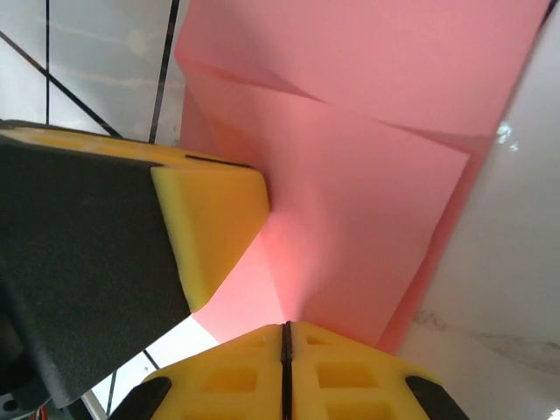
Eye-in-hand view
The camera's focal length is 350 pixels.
(1) What's the range from the camera to pixel (475, 32)?
Solution: Relative to the camera, pixel (475, 32) sits at a depth of 6.5 cm.
(2) How far does the camera sit from pixel (88, 126)?
Solution: Pixel (88, 126) lies at roughly 16.9 cm from the camera.
(3) What's the length of the vector from pixel (262, 124) to pixel (167, 375)?
Solution: Measured point to point, pixel (262, 124) and pixel (167, 375) are 7.0 cm apart.
